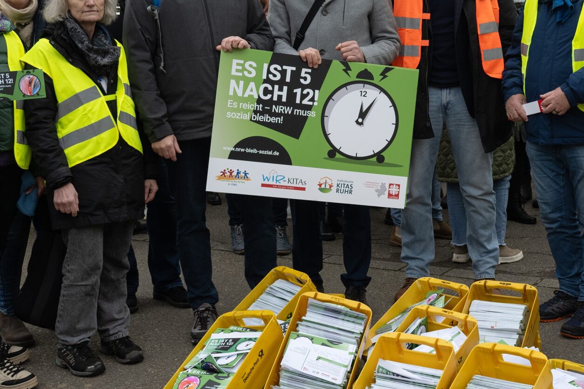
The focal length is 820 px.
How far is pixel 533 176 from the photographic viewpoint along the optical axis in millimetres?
4759

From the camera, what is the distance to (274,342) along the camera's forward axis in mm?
3869

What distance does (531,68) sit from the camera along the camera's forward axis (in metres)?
4.64

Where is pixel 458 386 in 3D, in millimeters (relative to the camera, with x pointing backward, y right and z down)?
(-3348, 684, 791)

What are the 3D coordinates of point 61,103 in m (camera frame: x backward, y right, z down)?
(-4.32, -1.16, -0.47)

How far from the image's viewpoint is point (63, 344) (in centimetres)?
457

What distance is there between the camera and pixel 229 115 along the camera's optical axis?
179 inches

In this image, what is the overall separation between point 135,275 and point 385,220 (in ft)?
9.74

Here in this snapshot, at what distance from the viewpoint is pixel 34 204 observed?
447cm

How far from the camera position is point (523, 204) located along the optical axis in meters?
8.16

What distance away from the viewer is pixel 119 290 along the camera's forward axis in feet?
15.5

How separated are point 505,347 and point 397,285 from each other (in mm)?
2345

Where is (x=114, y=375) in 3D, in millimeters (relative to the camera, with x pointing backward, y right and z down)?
(-4484, -920, 947)

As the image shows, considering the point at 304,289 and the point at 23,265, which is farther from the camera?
the point at 23,265

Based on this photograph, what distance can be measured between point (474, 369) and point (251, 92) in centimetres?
195

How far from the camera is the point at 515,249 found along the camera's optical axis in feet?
21.1

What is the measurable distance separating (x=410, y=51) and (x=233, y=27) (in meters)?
1.06

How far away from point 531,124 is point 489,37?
57cm

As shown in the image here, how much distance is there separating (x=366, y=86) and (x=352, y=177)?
51 cm

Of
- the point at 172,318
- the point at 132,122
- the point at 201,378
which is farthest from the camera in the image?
the point at 172,318

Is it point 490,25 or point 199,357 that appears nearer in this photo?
point 199,357

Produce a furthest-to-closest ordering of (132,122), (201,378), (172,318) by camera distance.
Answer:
(172,318) → (132,122) → (201,378)

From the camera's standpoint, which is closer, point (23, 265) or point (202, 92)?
point (202, 92)
